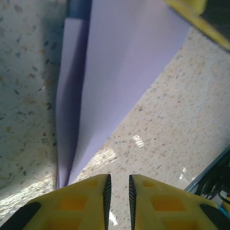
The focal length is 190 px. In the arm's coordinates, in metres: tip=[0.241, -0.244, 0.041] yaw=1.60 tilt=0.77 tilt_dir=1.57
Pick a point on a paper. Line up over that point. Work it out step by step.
Paper: at (117, 72)
Where the gripper would land: (84, 153)
Gap right in the picture: about 0.026 m
Gap up in the picture: about 0.044 m
Picture right, in the arm's axes = (cos(yaw), sin(yaw)) = (cos(1.60), sin(1.60)) = (-0.029, 1.000)
Picture up, in the arm's axes = (-sin(yaw), cos(yaw)) = (-1.000, -0.029)
Move = gap right * picture right + gap up * picture up = 0.026 * (-0.029, 1.000) + 0.044 * (-1.000, -0.029) = (-0.045, 0.025) m
Target = tip + move = (0.241, -0.244) + (-0.045, 0.025) = (0.196, -0.219) m
Distance to move = sqrt((-0.045)^2 + 0.025^2) = 0.051 m
Lined up before the move (within 0.02 m)? 0.051 >= 0.02, so no
